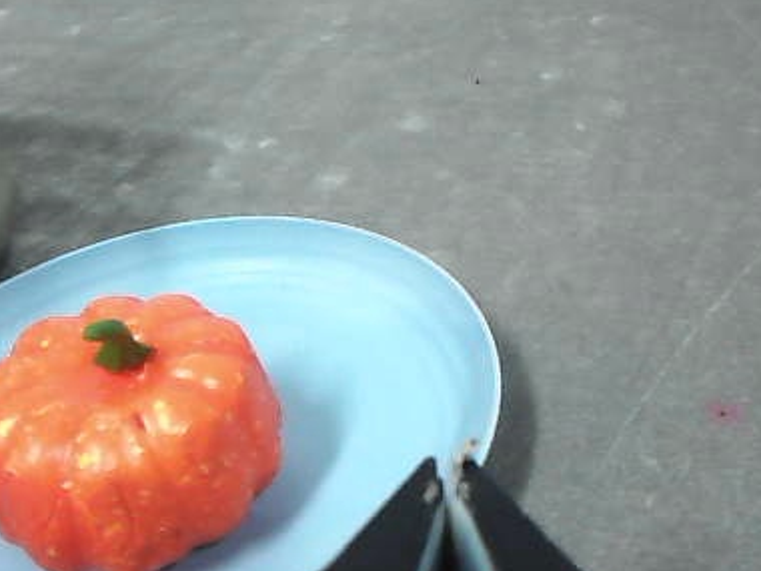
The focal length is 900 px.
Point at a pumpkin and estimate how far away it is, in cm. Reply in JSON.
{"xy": [127, 429], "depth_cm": 22.1}
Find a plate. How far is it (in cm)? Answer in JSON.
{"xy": [371, 331], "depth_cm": 32.1}
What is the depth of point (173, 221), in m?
0.40
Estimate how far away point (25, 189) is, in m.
0.43
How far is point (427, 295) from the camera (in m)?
0.32
